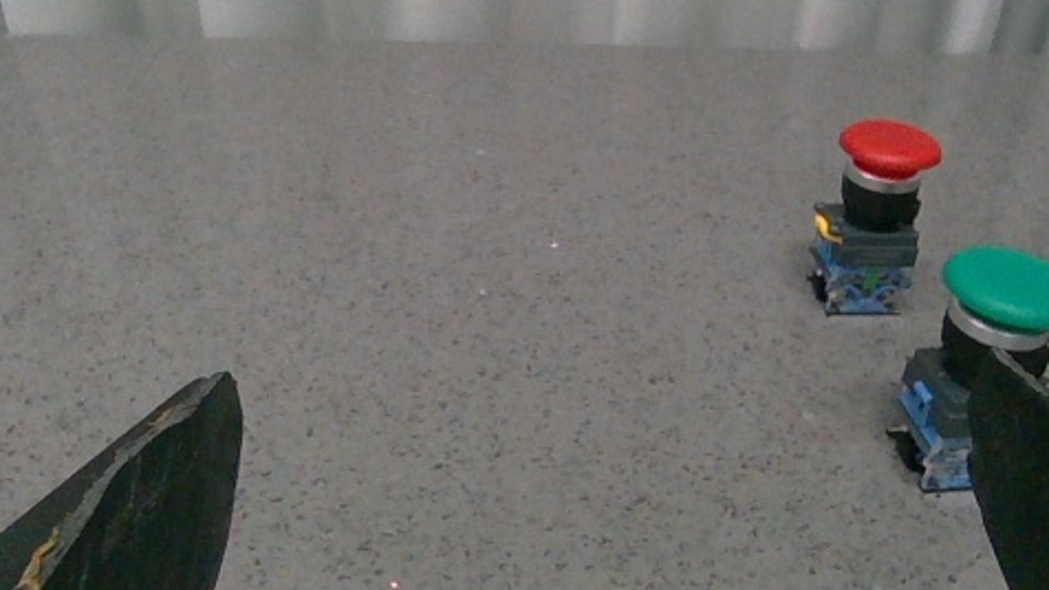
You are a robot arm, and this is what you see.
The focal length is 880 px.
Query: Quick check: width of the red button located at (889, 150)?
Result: 3.6 cm
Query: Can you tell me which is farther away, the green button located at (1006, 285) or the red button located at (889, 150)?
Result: The red button
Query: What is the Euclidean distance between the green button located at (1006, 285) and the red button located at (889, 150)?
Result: 8.8 cm
